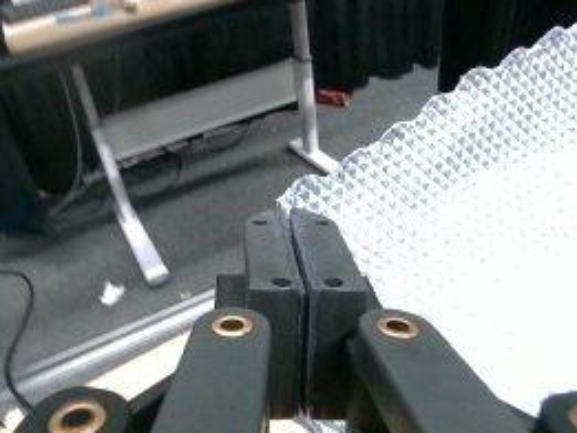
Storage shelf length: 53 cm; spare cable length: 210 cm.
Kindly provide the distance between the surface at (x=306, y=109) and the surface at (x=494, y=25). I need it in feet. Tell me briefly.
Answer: Roughly 2.2 ft in a straight line.
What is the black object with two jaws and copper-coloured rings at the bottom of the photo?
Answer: A robot gripper
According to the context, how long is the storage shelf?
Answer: 53 cm
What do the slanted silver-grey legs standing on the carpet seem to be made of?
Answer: Metal
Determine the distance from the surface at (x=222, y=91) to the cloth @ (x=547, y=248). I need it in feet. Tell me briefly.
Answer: It comes to 4.9 ft.
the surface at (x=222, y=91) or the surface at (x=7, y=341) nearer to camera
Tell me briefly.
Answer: Pretty sure it's the surface at (x=7, y=341).
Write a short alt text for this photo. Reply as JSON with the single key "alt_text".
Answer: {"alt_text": "A black robot gripper with closed jaws beside a white patterned sheet with a wavy edge, with a desk and grey carpet in the background."}
